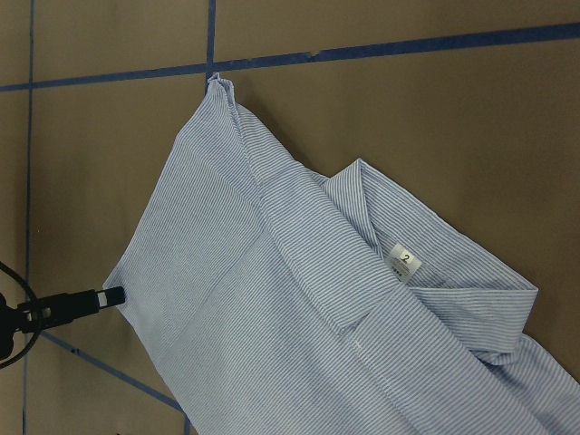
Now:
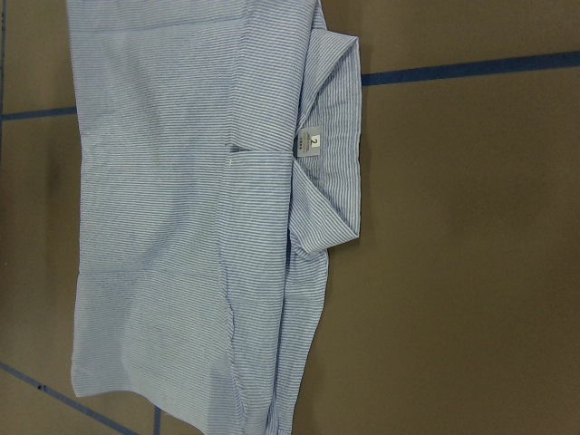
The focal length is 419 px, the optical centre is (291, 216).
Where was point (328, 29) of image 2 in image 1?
out of view
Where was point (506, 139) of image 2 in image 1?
[567, 109]
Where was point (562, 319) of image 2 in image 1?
out of view
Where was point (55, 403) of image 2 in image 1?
[88, 367]
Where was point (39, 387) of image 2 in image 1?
[72, 351]
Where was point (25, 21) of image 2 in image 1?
out of view
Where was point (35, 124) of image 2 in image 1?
[68, 92]
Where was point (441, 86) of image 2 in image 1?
[499, 52]
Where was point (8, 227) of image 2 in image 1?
[41, 195]
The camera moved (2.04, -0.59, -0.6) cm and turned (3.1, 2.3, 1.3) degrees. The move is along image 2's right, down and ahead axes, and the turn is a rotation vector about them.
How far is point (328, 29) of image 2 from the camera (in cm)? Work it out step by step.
Same point in image 1: out of view, so can't triangulate
Depth by eye ≈ 37.2 cm
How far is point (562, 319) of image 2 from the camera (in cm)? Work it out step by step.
Same point in image 1: out of view, so can't triangulate
Depth by eye ≈ 27.7 cm
